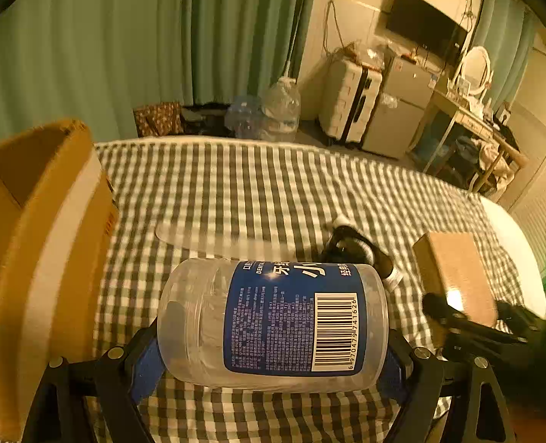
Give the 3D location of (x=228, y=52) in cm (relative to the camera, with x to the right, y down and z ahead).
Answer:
(-31.8, -126.4, 139.9)

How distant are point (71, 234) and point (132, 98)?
126.7 centimetres

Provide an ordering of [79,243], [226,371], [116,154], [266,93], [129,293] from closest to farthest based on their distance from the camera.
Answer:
[226,371] → [79,243] → [129,293] → [116,154] → [266,93]

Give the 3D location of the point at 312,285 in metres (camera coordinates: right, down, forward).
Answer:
(0.015, 0.024, 0.087)

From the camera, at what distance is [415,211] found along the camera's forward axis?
0.338m

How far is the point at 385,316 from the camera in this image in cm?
7.7

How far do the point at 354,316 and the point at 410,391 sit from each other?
36 mm

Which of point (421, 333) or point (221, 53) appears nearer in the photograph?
point (421, 333)

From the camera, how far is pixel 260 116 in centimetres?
132.6

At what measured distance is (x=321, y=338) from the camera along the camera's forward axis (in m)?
0.074

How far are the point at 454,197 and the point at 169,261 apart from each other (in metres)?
0.516

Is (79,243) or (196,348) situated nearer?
(196,348)

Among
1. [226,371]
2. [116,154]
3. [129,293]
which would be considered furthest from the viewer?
[116,154]

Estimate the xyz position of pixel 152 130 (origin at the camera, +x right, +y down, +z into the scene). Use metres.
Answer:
(-0.705, -0.555, 1.197)

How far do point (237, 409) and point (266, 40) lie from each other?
6.179 ft

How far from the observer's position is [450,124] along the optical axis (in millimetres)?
1222

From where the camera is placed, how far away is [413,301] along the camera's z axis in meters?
0.238

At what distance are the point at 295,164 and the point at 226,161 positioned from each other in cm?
10.0

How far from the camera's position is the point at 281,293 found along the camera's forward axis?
84 millimetres

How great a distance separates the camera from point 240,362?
0.073 m

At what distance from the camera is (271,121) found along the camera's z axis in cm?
130.8

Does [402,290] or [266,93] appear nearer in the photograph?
[402,290]

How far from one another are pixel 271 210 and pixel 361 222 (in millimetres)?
122
